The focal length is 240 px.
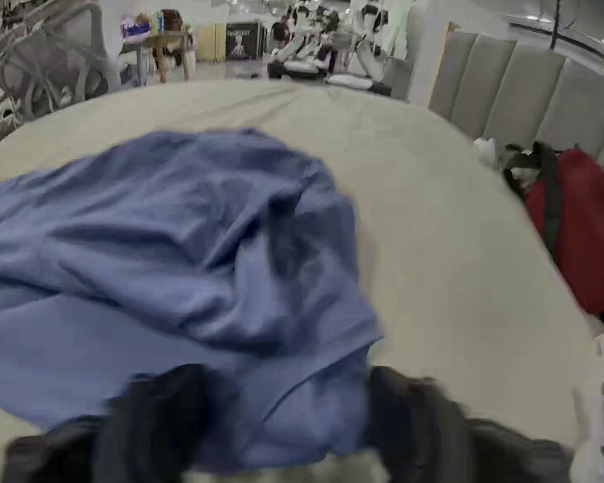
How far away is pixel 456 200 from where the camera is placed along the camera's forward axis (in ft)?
0.84

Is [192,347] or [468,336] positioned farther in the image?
[468,336]

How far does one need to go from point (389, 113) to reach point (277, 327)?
59.5 centimetres

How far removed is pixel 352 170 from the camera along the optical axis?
0.837 feet

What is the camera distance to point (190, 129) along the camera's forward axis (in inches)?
11.35

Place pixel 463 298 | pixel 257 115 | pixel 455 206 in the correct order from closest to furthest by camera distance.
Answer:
pixel 463 298
pixel 455 206
pixel 257 115

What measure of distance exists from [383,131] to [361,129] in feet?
0.17

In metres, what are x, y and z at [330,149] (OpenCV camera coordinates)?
(0.036, -0.115, 0.287)

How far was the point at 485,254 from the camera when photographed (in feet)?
0.64

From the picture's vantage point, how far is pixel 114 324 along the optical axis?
102 mm

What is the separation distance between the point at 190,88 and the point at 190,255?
601 mm

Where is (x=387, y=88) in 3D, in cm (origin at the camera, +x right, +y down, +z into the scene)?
(93.9, -167.1, 220.5)

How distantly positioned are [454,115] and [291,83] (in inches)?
19.85

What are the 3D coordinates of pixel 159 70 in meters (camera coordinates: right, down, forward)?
(-0.958, -1.217, 1.204)

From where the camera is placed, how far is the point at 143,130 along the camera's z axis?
0.935ft

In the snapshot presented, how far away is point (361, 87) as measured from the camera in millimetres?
2171

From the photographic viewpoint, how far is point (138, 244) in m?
0.13

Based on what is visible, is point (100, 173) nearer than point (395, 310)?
No

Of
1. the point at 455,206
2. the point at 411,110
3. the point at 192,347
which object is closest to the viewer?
the point at 192,347

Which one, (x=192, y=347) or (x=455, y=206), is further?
(x=455, y=206)

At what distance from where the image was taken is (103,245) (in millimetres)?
127

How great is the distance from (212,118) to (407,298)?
0.35 m

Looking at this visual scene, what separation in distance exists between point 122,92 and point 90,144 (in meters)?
0.51
